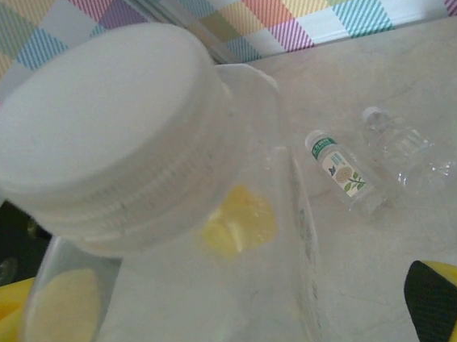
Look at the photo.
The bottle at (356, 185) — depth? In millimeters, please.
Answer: 399 mm
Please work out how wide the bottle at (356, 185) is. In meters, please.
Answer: 0.046 m
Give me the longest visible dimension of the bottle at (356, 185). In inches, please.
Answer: 6.1 in
